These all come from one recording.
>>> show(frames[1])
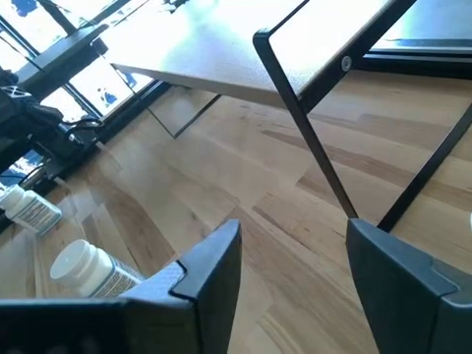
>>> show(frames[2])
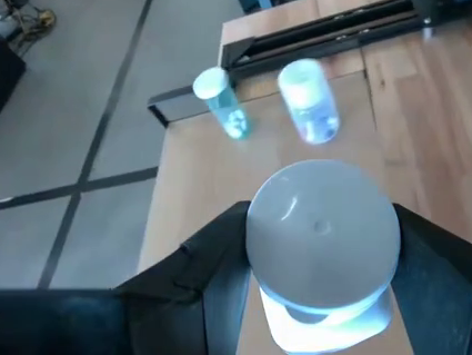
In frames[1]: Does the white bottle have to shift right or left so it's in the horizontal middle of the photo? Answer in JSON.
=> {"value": "right"}
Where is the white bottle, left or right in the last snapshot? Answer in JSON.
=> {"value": "right"}
